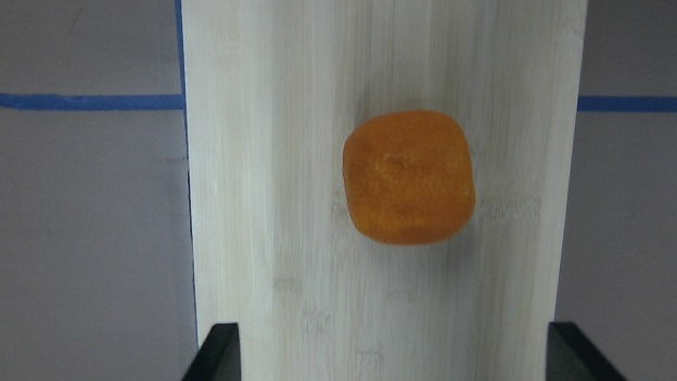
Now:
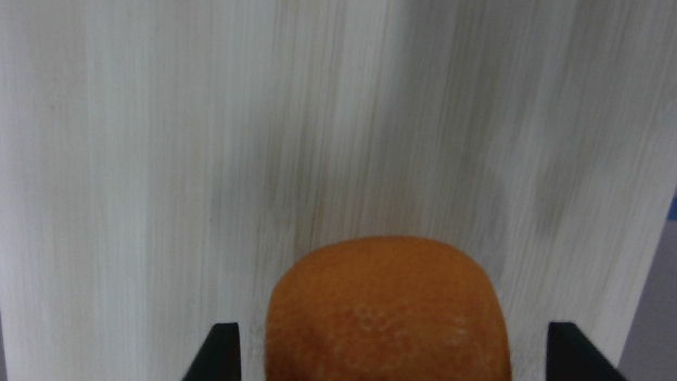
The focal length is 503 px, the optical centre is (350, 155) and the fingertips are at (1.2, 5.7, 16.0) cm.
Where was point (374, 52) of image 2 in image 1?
[389, 18]
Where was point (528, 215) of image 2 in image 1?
[490, 106]
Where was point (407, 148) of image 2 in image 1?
[413, 70]
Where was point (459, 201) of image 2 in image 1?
[447, 100]
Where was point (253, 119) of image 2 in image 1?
[327, 61]
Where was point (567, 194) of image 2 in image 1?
[512, 91]
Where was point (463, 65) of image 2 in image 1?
[439, 20]
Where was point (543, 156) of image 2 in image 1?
[492, 69]
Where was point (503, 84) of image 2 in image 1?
[463, 29]
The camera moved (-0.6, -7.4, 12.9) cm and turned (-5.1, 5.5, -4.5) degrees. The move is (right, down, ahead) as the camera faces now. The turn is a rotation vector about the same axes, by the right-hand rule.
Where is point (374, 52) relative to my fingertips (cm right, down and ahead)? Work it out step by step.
Same point in image 1: (389, 18)
Lens distortion: small
Without the rotation = (389, 18) rotated by (5.1, -5.5, 4.5) degrees = (354, -29)
Disparity in y = -29 − 52 = -81 px
Pixels from centre = -29 − 155 = -184 px
Depth = (focal length × move down − pixels from centre × move ahead) ÷ disparity = (503 × (-7.4) − (-184) × 12.9) ÷ (-81) = (-3722.2 − (-2373.6)) ÷ (-81) = -1348.6 ÷ (-81) = 16.6 cm
Right of the camera = (x − centre x) × depth ÷ focal length = (374 − 350) × 16.6 ÷ 503 = 0.8 cm
Down from the camera = (y − centre y) × depth ÷ focal length = (52 − 155) × 16.6 ÷ 503 = -3.4 cm
From the fingertips = (right, down, depth) − fingertips = (0.8, -3.4, 16.6) − (1.2, 5.7, 16.0) = (-0.4, -9.1, 0.6) cm
Between the fingers? no
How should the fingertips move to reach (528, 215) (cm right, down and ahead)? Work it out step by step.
Same point in image 1: (490, 106)
Lens distortion: small
Without the rotation = (490, 106) rotated by (5.1, -5.5, 4.5) degrees = (446, 71)
Disparity in y = 71 − 215 = -144 px
Pixels from centre = 71 − 155 = -84 px
Depth = (focal length × move down − pixels from centre × move ahead) ÷ disparity = (503 × (-7.4) − (-84) × 12.9) ÷ (-144) = (-3722.2 − (-1083.6)) ÷ (-144) = -2638.6 ÷ (-144) = 18.3 cm
Right of the camera = (x − centre x) × depth ÷ focal length = (528 − 350) × 18.3 ÷ 503 = 6.5 cm
Down from the camera = (y − centre y) × depth ÷ focal length = (215 − 155) × 18.3 ÷ 503 = 2.2 cm
From the fingertips = (right, down, depth) − fingertips = (6.5, 2.2, 18.3) − (1.2, 5.7, 16.0) = (5.3, -3.5, 2.3) cm
Between the fingers? no
